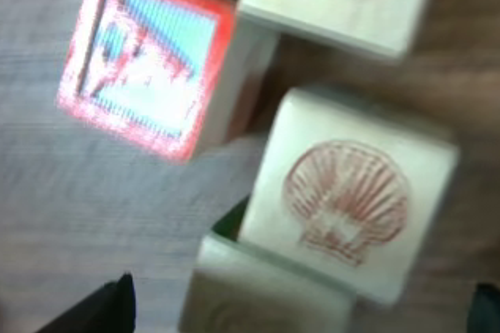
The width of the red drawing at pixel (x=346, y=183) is 2 cm.
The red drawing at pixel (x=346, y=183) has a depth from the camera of 9 cm.
